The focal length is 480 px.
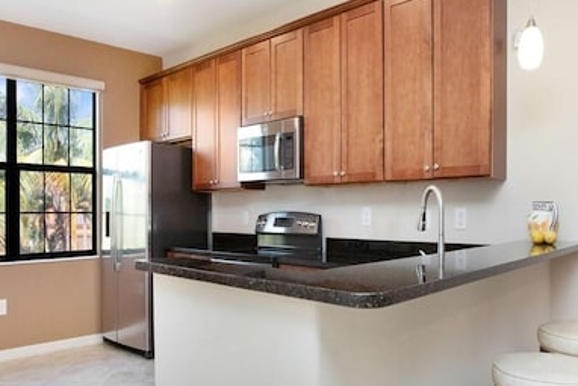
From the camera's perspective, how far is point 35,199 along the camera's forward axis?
13.6 ft

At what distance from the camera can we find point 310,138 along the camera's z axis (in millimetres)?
3318

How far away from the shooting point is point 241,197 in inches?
169

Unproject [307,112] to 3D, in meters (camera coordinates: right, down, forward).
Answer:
(0.13, -0.55, 3.35)

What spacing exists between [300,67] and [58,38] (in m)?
2.36

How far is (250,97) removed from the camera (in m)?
3.75

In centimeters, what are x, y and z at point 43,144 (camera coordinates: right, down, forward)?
(-219, -43, 421)

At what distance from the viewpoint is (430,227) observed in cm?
301

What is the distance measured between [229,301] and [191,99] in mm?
3187

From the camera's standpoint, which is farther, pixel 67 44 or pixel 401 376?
pixel 67 44

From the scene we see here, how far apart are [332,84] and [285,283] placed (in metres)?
2.28

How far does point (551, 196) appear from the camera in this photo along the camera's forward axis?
100 inches

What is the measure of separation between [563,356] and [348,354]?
86cm

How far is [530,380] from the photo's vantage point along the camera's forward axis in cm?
145

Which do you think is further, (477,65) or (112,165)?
(112,165)

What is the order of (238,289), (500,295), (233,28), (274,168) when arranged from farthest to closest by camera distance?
(233,28) → (274,168) → (500,295) → (238,289)

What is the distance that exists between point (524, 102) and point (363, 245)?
1329 millimetres

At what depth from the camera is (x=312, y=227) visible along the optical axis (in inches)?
143

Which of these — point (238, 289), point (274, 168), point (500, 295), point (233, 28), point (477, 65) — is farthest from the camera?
point (233, 28)

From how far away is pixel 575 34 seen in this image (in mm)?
2508

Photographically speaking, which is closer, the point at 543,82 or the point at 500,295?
the point at 500,295

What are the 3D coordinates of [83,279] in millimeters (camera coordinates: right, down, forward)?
(-1905, 801, 4372)

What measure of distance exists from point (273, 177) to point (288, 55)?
0.88 meters
